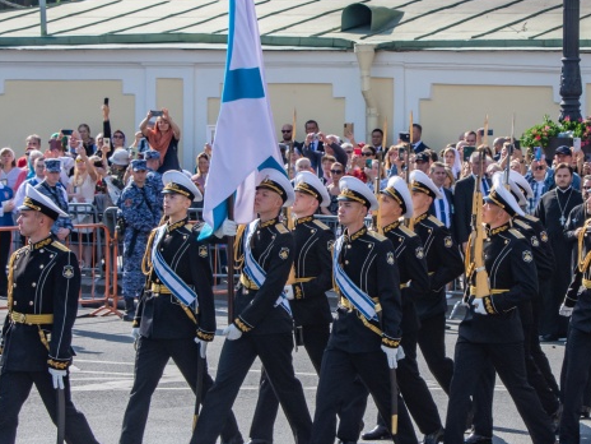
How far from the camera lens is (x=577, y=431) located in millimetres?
10950

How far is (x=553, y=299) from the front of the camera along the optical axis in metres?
15.2

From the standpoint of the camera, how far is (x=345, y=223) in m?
10.6

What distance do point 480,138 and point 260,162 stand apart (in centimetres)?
855

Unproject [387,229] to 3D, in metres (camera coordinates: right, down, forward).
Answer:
(0.60, 0.05, 11.06)

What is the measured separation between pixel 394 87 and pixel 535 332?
1465cm

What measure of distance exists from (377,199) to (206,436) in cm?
186

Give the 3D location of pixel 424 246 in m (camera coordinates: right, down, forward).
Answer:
(0.89, 0.17, 11.69)

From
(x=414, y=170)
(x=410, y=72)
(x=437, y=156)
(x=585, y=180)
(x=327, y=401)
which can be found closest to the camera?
(x=327, y=401)

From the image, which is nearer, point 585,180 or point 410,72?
point 585,180

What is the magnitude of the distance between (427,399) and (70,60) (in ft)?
61.1

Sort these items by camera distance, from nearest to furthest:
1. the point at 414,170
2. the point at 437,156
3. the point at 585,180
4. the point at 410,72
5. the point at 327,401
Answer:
the point at 327,401 → the point at 414,170 → the point at 585,180 → the point at 437,156 → the point at 410,72

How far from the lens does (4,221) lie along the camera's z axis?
18935mm

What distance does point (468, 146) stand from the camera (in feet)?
67.6

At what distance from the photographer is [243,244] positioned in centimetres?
1095

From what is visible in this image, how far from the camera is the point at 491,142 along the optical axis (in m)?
21.9

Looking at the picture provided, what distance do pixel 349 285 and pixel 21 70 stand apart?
1941 centimetres

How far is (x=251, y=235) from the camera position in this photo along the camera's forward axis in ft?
35.8

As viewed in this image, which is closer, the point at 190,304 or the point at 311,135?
the point at 190,304

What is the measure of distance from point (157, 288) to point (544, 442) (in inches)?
103

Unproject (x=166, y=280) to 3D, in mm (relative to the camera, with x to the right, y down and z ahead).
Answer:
(-805, 362, 10741)

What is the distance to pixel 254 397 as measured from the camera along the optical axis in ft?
43.1

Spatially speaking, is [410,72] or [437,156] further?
[410,72]
